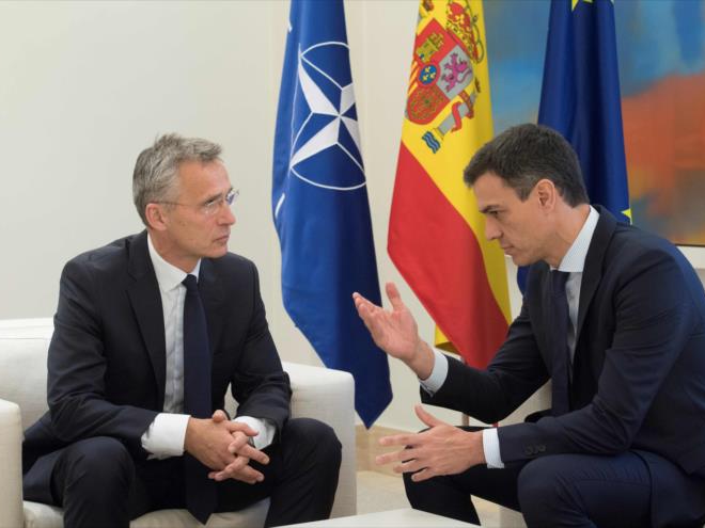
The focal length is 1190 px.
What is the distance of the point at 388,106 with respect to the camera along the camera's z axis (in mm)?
5150

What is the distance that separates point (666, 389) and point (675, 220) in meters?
1.55

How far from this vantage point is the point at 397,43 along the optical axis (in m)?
5.08

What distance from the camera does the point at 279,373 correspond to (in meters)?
3.11

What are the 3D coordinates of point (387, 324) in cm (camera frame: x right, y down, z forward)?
(8, 15, 288)

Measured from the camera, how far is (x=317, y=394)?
312 cm

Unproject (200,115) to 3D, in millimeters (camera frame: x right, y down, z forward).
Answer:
(-649, -634, 5076)

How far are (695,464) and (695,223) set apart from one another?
1.56 meters

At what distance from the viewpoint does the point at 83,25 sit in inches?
186

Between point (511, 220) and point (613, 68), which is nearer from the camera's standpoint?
point (511, 220)

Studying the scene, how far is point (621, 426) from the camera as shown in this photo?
8.34 ft

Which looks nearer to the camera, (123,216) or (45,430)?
(45,430)

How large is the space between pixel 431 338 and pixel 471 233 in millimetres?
1440

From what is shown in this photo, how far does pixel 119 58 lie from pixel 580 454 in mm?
2951

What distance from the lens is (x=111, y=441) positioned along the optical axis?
2734 mm

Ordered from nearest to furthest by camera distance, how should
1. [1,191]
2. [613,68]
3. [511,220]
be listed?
[511,220]
[613,68]
[1,191]

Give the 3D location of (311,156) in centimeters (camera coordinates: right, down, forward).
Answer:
(-13, -35, 385)

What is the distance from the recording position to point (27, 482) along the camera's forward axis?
289cm

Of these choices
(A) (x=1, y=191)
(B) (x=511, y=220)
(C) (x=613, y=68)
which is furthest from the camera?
(A) (x=1, y=191)

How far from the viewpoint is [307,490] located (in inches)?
114

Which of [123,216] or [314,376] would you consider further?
[123,216]

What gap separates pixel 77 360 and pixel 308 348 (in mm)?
2438

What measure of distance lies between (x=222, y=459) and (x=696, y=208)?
199 cm
